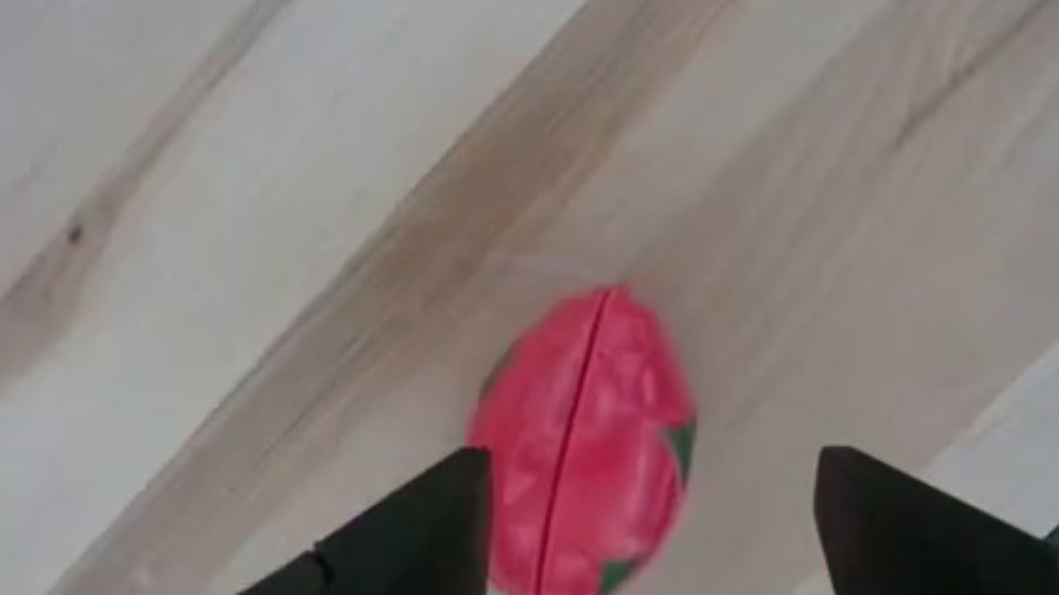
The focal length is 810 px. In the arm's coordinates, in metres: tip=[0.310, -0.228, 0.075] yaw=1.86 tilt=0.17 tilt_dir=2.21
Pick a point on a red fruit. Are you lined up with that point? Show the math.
Red fruit: at (579, 427)
Going straight down, the gripper lands at: (609, 391)
Offset right in the image ≈ -0.006 m
Offset up in the image ≈ -0.006 m
Image right, in the arm's axes = (cos(yaw), sin(yaw)) = (cos(1.86), sin(1.86)) = (-0.285, 0.958)
Image up, in the arm's axes = (-sin(yaw), cos(yaw)) = (-0.958, -0.285)
Move = offset right × image right + offset up × image up = -0.006 × (-0.285, 0.958) + (-0.006) × (-0.958, -0.285) = (0.007, -0.004) m
Target = tip + move = (0.310, -0.228) + (0.007, -0.004) = (0.317, -0.232) m
Length of the move = √(0.007² + (-0.004)²) = 0.008 m
Lined up (within 0.02 m)? 0.008 < 0.02, so yes
